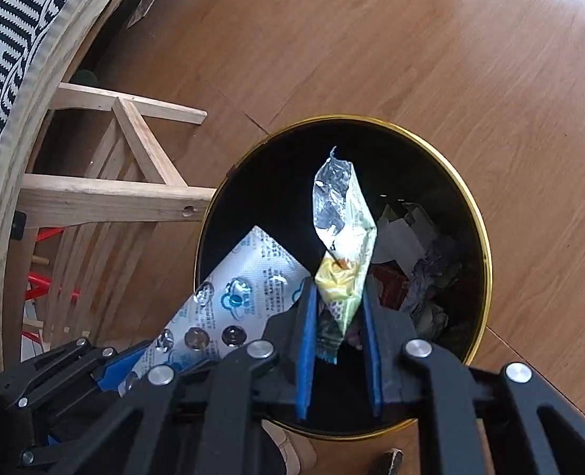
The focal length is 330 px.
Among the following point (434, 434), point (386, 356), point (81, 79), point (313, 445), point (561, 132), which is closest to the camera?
point (434, 434)

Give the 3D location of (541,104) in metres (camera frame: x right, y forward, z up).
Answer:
(0.376, 0.358, 0.200)

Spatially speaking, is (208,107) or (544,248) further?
(208,107)

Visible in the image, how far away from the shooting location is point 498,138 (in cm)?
39.4

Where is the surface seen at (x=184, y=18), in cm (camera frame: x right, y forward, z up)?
(-43.4, 95.1, 78.2)

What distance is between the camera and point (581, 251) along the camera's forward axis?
12.39 inches

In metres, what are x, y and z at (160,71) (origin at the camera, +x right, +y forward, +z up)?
(-0.469, 0.937, 0.544)

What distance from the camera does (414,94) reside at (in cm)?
47.3

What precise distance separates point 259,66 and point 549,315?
2.444ft

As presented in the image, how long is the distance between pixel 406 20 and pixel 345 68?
0.160 meters

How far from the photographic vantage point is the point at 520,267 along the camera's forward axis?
14.27 inches

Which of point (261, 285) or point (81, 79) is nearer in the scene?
point (261, 285)

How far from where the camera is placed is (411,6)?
1.616 feet

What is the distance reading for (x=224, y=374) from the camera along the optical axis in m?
0.074

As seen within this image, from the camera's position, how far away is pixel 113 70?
1.238m

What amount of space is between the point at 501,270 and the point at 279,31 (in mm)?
690

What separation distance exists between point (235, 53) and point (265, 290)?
774mm

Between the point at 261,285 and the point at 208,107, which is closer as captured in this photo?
the point at 261,285

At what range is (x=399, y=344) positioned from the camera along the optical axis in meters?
0.084

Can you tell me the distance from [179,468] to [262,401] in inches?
1.13

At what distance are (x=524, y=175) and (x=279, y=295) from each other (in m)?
0.419

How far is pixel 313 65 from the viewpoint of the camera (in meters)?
0.589

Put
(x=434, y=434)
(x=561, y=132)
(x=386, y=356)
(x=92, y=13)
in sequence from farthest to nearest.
1. (x=561, y=132)
2. (x=92, y=13)
3. (x=386, y=356)
4. (x=434, y=434)
